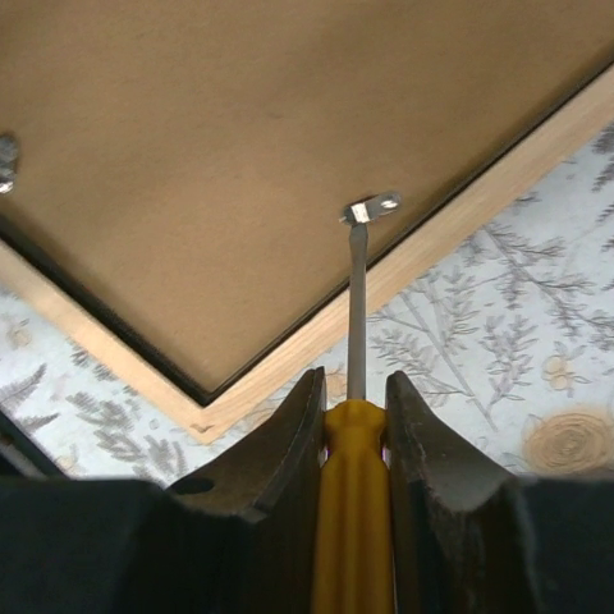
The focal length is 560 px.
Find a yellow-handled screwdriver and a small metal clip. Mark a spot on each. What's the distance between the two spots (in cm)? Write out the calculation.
Yellow-handled screwdriver: at (354, 559), depth ≈ 9.7 cm
Small metal clip: at (4, 154), depth ≈ 20.5 cm
Offset across the image ≈ 16.7 cm
Depth offset = 20.5 - 9.7 = 10.8 cm
Total distance = √(offset across the image² + depth offset²) = √(16.7² + 10.8²) = 19.9 cm
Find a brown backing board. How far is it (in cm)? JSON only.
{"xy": [207, 118], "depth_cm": 19.7}
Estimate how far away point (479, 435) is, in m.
0.266
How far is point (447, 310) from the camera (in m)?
0.238
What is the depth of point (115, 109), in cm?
19.7
